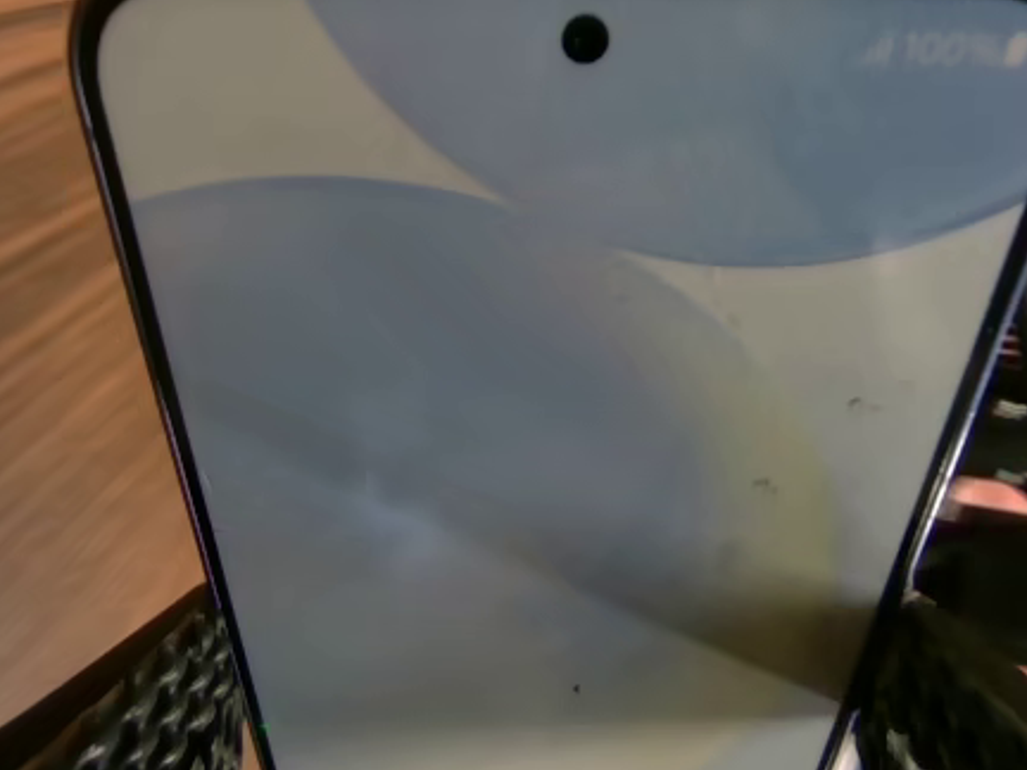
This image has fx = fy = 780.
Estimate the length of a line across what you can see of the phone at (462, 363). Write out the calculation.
Physical span ~ 7.6 cm
Opposite edges: (150, 363), (987, 363)
Span in the image = 987 - 150 = 837 px
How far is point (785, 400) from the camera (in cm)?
7.2
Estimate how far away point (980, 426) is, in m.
0.257
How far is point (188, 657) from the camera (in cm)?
8.2
